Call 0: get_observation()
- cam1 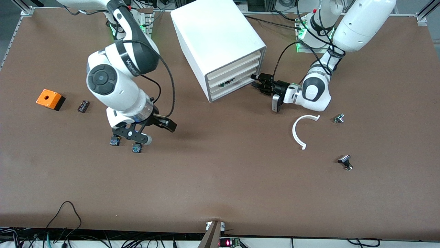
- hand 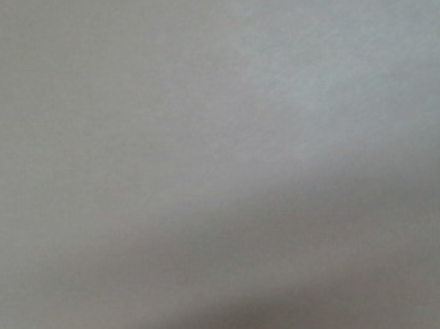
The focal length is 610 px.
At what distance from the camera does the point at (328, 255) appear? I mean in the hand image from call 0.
39.0 centimetres

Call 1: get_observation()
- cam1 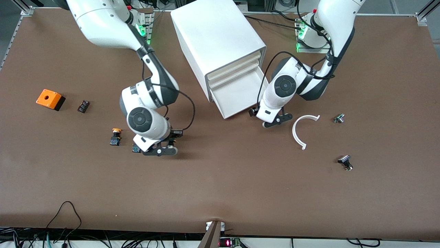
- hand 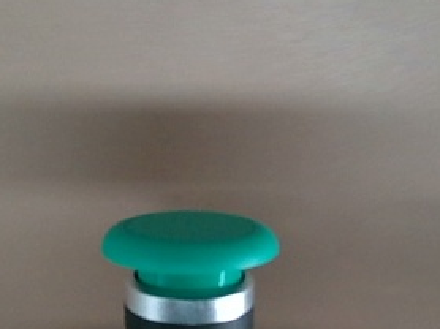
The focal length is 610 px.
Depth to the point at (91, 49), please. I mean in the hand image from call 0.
40.3 centimetres

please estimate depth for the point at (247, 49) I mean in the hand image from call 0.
39.1 centimetres

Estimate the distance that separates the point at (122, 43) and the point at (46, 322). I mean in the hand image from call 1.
11.2 centimetres

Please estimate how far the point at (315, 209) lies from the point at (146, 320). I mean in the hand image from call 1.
11.6 centimetres

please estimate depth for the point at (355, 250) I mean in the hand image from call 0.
38.8 centimetres

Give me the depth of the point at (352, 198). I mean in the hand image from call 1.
22.9 centimetres

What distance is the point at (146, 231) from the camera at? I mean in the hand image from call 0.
40.5 centimetres

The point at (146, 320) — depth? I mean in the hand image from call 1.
12.8 centimetres

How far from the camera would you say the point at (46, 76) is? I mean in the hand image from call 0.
40.8 centimetres

